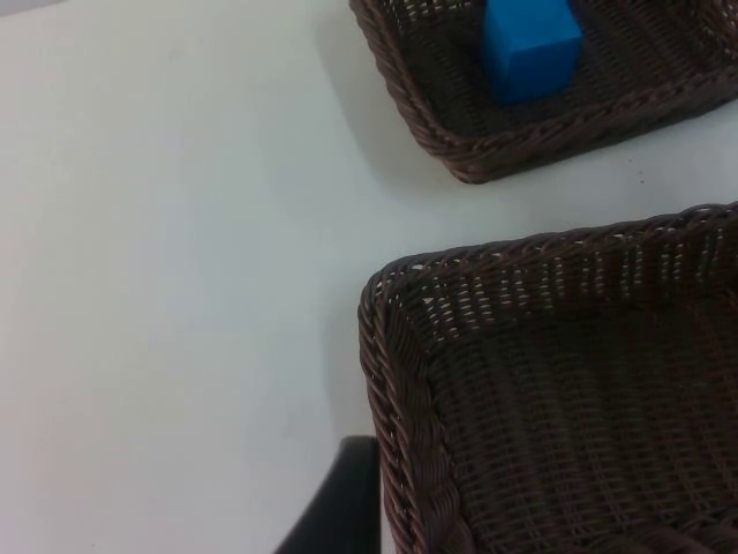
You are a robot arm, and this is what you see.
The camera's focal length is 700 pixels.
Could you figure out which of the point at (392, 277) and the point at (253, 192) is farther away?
The point at (253, 192)
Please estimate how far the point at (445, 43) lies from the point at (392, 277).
23.2 centimeters
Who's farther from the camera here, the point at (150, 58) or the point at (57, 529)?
The point at (150, 58)
